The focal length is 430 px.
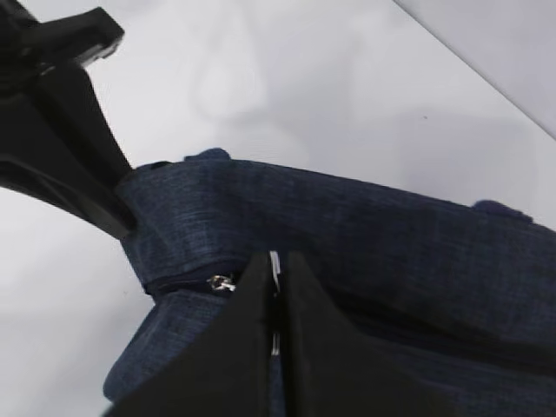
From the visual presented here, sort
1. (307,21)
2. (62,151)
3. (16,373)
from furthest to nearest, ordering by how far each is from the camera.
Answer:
(307,21) > (16,373) > (62,151)

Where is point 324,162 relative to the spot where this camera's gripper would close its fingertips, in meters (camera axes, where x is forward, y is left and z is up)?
(0.267, -0.042, 0.053)

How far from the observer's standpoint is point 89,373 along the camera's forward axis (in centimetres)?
35.0

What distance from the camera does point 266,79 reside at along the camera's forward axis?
42.3 centimetres

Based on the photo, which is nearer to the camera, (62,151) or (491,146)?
(62,151)

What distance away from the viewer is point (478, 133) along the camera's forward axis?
0.384 meters

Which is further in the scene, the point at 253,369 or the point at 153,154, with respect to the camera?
the point at 153,154

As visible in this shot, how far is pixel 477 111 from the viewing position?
0.391 m

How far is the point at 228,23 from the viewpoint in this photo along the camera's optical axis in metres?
0.450

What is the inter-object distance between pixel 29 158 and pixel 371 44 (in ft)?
1.144

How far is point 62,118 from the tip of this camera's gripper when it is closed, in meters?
0.110

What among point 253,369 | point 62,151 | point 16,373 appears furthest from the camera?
point 16,373

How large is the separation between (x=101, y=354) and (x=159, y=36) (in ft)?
1.035

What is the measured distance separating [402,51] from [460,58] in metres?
0.055

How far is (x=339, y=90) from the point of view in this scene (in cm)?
41.1

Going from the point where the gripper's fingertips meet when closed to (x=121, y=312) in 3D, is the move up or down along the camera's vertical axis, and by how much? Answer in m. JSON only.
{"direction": "down", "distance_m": 0.076}

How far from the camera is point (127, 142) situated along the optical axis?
41.7cm

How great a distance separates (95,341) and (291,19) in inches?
14.02

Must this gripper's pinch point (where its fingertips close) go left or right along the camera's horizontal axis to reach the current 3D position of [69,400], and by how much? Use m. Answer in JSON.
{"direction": "left", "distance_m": 0.168}

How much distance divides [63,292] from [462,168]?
0.364m

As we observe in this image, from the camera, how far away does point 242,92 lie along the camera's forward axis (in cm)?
42.1

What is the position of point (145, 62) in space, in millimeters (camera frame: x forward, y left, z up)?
(445, 139, 134)

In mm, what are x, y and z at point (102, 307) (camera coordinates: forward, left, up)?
(366, 152, -99)

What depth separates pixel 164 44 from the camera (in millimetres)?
450

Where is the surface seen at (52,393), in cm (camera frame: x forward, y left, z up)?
(34.8, 18.4, -16.4)

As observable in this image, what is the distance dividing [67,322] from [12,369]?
0.057 meters

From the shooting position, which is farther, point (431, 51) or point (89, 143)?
point (431, 51)
